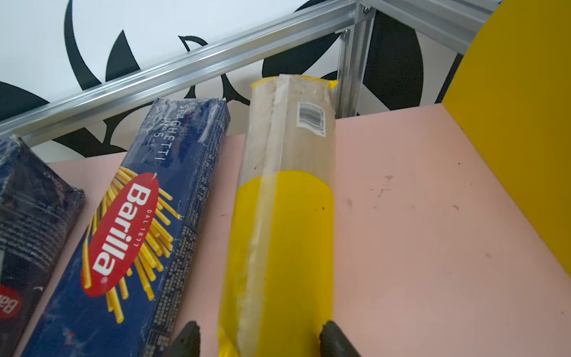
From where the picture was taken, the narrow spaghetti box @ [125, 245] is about 14 centimeters away.
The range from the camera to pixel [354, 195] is 20 centimeters.
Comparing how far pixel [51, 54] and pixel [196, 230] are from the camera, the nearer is pixel [196, 230].
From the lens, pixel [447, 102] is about 25 centimeters away.
